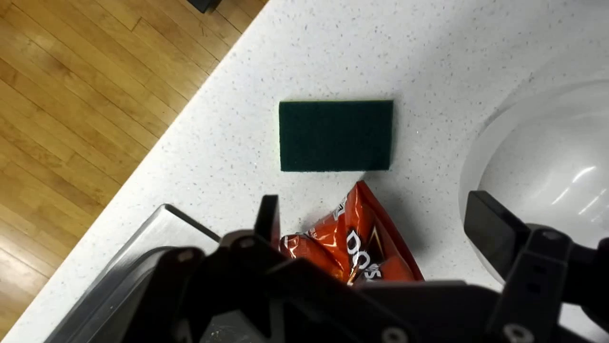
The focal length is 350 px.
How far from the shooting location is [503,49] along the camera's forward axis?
334 millimetres

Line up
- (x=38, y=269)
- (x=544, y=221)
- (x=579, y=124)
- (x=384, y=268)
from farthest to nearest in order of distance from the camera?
(x=38, y=269) > (x=544, y=221) > (x=579, y=124) > (x=384, y=268)

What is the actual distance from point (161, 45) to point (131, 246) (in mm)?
941

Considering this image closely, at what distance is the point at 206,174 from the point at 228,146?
1.52 inches

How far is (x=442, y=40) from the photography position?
1.082ft

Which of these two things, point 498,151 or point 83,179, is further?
point 83,179

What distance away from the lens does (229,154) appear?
358 millimetres

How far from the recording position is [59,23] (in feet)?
3.629

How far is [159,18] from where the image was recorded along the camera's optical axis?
43.81 inches

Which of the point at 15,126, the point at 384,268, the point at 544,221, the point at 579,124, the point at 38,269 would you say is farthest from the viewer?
the point at 38,269

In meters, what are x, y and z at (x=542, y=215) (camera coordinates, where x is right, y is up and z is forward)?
(0.260, -0.047, 0.385)

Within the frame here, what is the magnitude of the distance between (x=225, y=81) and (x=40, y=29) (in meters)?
1.149

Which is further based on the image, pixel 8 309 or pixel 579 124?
pixel 8 309

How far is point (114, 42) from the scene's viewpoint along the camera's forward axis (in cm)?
112.9

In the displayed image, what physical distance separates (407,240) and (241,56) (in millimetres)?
264

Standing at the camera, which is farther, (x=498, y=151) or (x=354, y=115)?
(x=498, y=151)

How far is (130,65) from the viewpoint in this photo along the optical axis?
1151mm

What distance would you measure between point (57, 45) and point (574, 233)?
4.624ft

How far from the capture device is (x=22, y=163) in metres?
1.240

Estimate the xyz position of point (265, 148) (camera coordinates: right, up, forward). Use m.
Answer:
(-0.043, 0.024, 0.358)

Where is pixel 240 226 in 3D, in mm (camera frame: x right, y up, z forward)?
(-73, -60, 384)

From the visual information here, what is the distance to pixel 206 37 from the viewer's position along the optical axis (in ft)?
3.718

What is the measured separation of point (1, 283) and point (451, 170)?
5.772 ft
